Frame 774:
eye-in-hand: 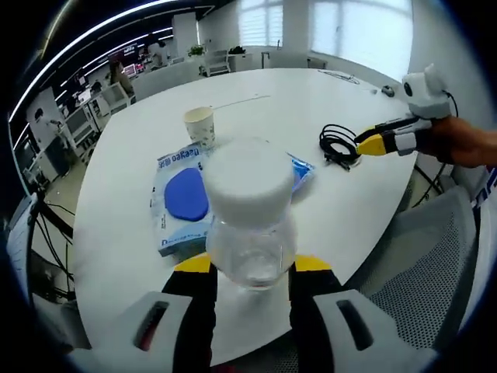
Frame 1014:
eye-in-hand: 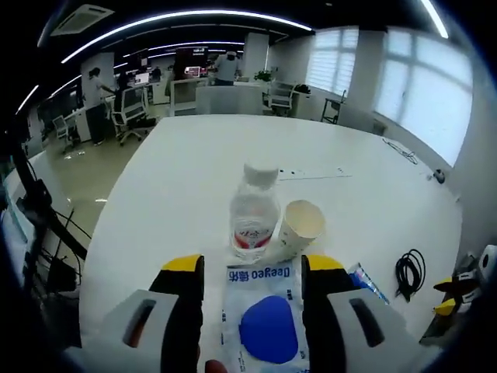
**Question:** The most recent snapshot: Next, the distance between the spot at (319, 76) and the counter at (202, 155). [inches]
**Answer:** The distance is about 163.1 inches.

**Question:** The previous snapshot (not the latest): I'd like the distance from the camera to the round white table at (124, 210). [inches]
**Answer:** It's about 9.6 inches away.

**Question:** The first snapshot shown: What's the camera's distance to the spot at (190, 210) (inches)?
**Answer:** 9.3 inches from the camera.

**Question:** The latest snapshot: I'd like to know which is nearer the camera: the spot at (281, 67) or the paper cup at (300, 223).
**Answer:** I'd say the paper cup at (300, 223).

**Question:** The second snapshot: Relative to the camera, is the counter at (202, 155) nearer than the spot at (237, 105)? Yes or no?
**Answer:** Yes

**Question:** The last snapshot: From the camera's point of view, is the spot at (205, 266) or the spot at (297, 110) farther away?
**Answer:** I think the spot at (297, 110).

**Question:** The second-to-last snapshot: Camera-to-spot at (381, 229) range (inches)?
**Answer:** The camera is 8.2 inches from the spot at (381, 229).

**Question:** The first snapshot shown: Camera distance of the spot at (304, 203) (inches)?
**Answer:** Depth: 10.0 inches.

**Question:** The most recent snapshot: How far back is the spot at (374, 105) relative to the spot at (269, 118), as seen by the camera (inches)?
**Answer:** Close to 41.8 inches.

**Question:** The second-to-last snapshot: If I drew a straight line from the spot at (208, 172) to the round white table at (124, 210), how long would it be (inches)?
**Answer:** It's about 11.9 inches.

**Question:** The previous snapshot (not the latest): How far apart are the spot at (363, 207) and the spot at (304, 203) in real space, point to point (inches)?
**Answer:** roughly 4.5 inches

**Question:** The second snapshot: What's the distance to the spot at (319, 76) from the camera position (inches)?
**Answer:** It's about 124.6 inches away.

